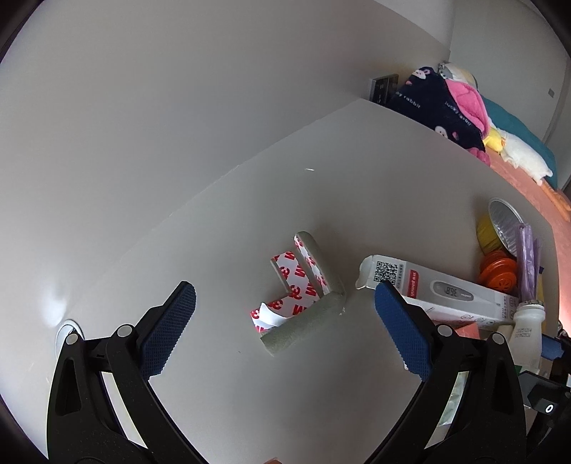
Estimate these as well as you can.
Operator: If I'm looking through this camera, how far away is pixel <383, 171>?
Options: 208.4 centimetres | 100.0 centimetres | 23.0 centimetres | 48.0 centimetres
Robot: 23.0 centimetres
Operator: Which of the two, pixel <195, 358> or pixel <350, 167>, is further from the camera?
Options: pixel <350, 167> | pixel <195, 358>
Robot: pixel <350, 167>
Operator: how far away is pixel <122, 274> from pixel <383, 171>
Options: 90.2 centimetres | 16.5 centimetres | 51.2 centimetres | 29.1 centimetres
Robot: 29.1 centimetres
Operator: Along the viewing direction, how far away is pixel <241, 208>?
Options: 41.6 centimetres | 19.7 centimetres
Robot: 19.7 centimetres
Operator: Depth-wise, how much farther is pixel <187, 150> than pixel <300, 281>?
Options: 4.8 centimetres | 2.8 centimetres
Robot: 2.8 centimetres
